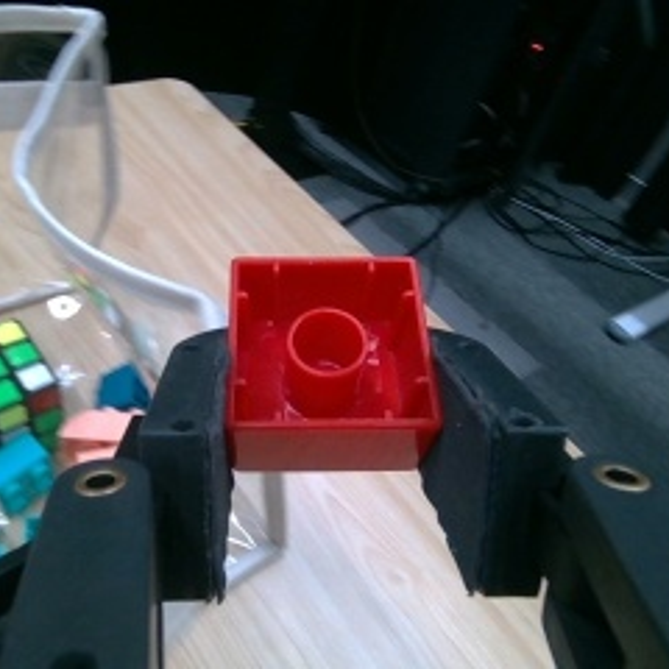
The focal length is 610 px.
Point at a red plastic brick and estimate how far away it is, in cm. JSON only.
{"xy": [330, 397], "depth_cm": 9.3}
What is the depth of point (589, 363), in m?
1.50
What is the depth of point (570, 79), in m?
1.40
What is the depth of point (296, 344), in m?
0.10
